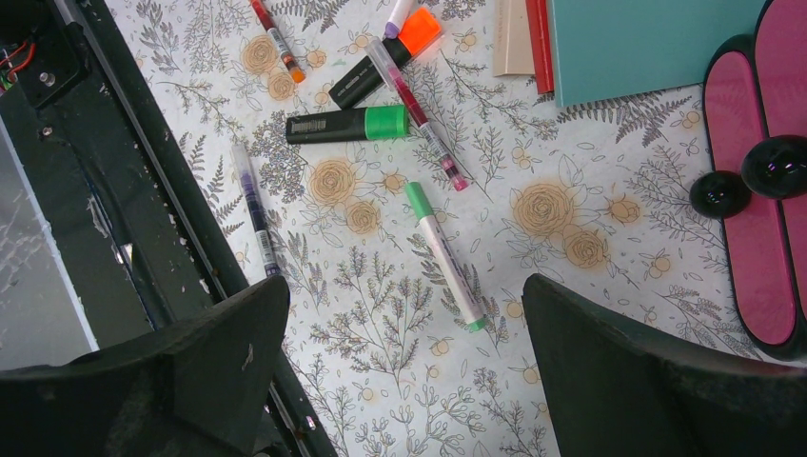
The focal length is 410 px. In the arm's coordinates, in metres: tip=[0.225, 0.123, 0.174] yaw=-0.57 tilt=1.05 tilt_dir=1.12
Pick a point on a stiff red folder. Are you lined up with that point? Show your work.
Stiff red folder: pixel (536, 33)
Going straight down, the gripper lands at: (455, 292)
Gap right in the image: about 0.066 m
Gap up in the image: about 0.182 m
Image right, in the arm's axes = (cos(yaw), sin(yaw)) = (cos(-0.57), sin(-0.57)) = (0.842, -0.540)
Image up, in the arm's axes = (-sin(yaw), cos(yaw)) = (0.540, 0.842)
Move = gap right * image right + gap up * image up = 0.066 * (0.842, -0.540) + 0.182 * (0.540, 0.842) = (0.154, 0.118) m
New position = tip + move = (0.225, 0.123) + (0.154, 0.118) = (0.379, 0.241) m
Length of the move = sqrt(0.154^2 + 0.118^2) = 0.194 m
Lined up (within 0.02 m)? 0.194 >= 0.02, so no
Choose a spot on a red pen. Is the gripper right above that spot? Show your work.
Red pen: pixel (286, 59)
Going straight down, the gripper lands at: (455, 292)
Gap right in the image: about -0.143 m
Gap up in the image: about 0.205 m
Image right, in the arm's axes = (cos(yaw), sin(yaw)) = (cos(-0.57), sin(-0.57)) = (0.842, -0.540)
Image up, in the arm's axes = (-sin(yaw), cos(yaw)) = (0.540, 0.842)
Move = gap right * image right + gap up * image up = -0.143 * (0.842, -0.540) + 0.205 * (0.540, 0.842) = (-0.010, 0.250) m
New position = tip + move = (0.225, 0.123) + (-0.010, 0.250) = (0.215, 0.373) m
Length of the move = sqrt((-0.010)^2 + 0.250^2) = 0.250 m
Lined up (within 0.02 m)? 0.250 >= 0.02, so no
